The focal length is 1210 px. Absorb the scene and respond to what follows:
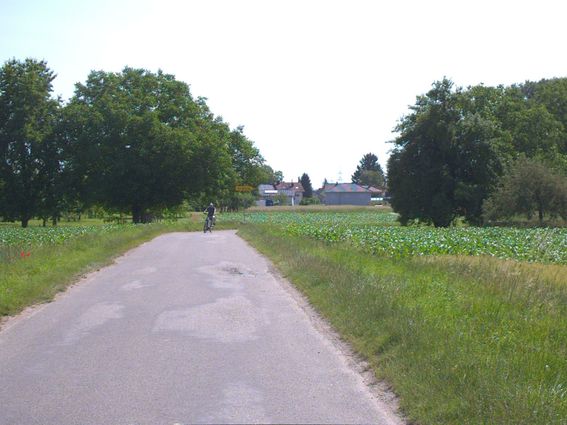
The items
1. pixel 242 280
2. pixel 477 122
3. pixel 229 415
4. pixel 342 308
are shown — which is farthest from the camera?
pixel 477 122

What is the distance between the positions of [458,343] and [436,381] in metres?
0.84

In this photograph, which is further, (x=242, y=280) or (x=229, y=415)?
(x=242, y=280)

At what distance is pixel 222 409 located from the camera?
8.66 metres

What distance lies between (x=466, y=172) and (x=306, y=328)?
219 feet

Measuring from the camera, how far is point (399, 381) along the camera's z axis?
9504 mm

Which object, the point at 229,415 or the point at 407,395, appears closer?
the point at 229,415

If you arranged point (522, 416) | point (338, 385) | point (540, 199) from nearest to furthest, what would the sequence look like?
point (522, 416) → point (338, 385) → point (540, 199)

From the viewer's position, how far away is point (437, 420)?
790cm

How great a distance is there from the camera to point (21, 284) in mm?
19203

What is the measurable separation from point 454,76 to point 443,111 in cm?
251

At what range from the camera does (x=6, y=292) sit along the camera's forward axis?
687 inches

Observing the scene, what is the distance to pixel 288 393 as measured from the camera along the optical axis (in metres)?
9.50

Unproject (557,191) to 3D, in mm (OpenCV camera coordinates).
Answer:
(16495, -1235, 73411)

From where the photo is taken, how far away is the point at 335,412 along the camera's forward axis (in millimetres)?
8559

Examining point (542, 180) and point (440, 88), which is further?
point (440, 88)

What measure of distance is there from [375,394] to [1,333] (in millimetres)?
5874

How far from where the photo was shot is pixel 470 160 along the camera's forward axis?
7933cm

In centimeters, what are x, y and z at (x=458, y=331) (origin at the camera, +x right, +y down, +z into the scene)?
(159, 107, 1103)

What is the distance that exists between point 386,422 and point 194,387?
2003 millimetres

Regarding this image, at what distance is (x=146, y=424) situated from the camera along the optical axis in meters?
8.12

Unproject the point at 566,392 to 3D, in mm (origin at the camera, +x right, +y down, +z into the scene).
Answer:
(1873, 1187, 8059)

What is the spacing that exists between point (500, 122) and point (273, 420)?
72.7m
